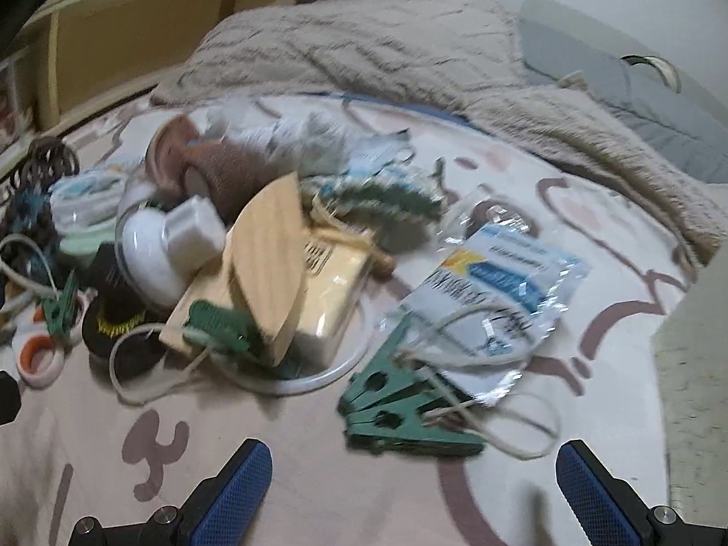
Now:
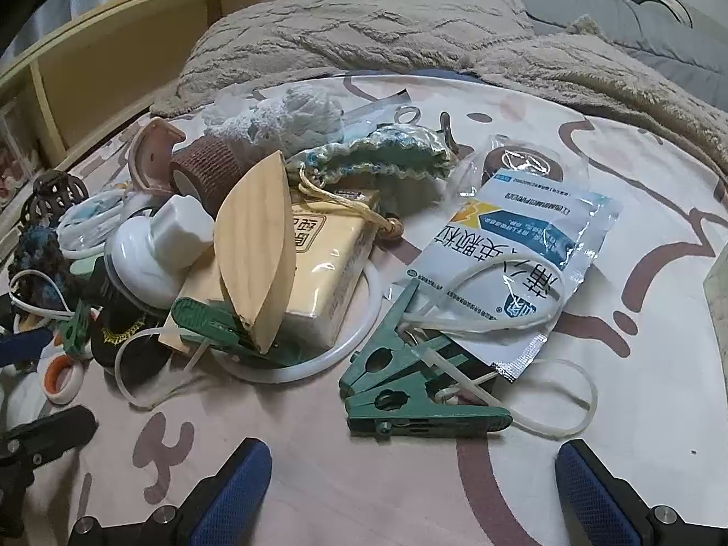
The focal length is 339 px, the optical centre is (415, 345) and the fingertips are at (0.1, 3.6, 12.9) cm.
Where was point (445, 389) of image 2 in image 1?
[432, 411]
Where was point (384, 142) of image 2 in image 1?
[393, 185]
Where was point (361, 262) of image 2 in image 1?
[359, 291]
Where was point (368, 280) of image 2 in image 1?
[362, 309]
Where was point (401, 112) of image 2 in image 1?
[399, 150]
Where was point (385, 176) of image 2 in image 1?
[386, 215]
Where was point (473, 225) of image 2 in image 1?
[461, 271]
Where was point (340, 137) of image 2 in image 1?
[348, 169]
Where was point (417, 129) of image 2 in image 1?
[417, 172]
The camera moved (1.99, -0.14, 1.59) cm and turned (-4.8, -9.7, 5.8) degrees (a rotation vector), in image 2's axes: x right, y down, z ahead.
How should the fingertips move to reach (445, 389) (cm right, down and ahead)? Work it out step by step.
Match in image 1: (432, 411)
Lens distortion: small
Without the rotation = (432, 411) rotated by (4.8, 9.7, -5.8) degrees = (495, 378)
Parallax in x = 495 - 445 = 50 px
Pixels from centre = 495 - 415 = 80 px
Depth = (focal length * move right - pixels from centre * move ahead) / parallax = (339 * 1.99 - 80 * 1.59) / 50 = (674.61 - 127.2) / 50 = 547.41 / 50 = 10.9 cm
Right of the camera = (x - centre x) * depth / focal length = (445 - 415) * 10.9 / 339 = 1.0 cm
Down from the camera = (y - centre y) * depth / focal length = (389 - 345) * 10.9 / 339 = 1.4 cm
Offset = (right, down, depth) - fingertips = (1.0, 1.4, 10.9) - (0.1, 3.6, 12.9) = (0.9, -2.2, -2.0) cm
Between the fingers? no
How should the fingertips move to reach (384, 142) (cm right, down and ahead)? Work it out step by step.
Match in image 1: (393, 185)
Lens distortion: large, but it mostly cancels out here
Without the rotation = (393, 185) rotated by (4.8, 9.7, -5.8) degrees = (432, 149)
Parallax in x = 432 - 384 = 48 px
Pixels from centre = 432 - 415 = 17 px
Depth = (focal length * move right - pixels from centre * move ahead) / parallax = (339 * 1.99 - 17 * 1.59) / 48 = (674.61 - 27.03) / 48 = 647.58 / 48 = 13.5 cm
Right of the camera ≈ -1.4 cm
Down from the camera ≈ -9.4 cm
Offset = (right, down, depth) - fingertips = (-1.4, -9.4, 13.5) - (0.1, 3.6, 12.9) = (-1.5, -13.0, 0.6) cm
Between the fingers? no
